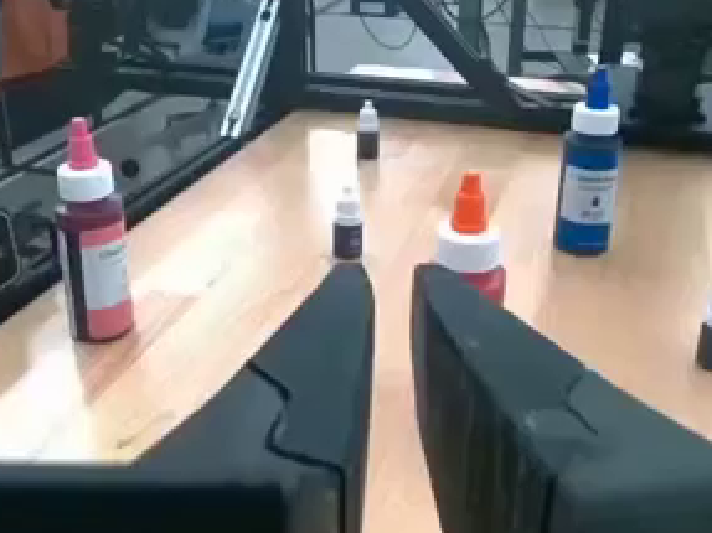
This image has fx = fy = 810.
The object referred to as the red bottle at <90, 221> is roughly 118 millimeters long.
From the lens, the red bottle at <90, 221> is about 404 millimeters away.
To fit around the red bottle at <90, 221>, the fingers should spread 33 millimeters.
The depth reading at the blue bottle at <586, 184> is 497 millimeters.
